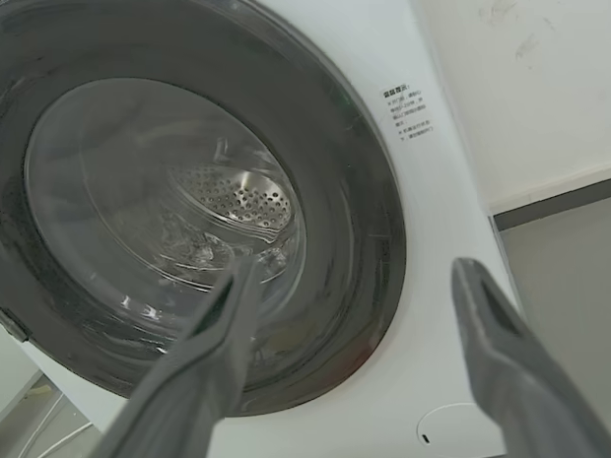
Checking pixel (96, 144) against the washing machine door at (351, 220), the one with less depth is the washing machine door at (351, 220).
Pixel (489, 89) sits 956mm from the camera.
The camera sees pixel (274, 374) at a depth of 556mm.
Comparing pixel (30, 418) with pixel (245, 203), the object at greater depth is pixel (30, 418).
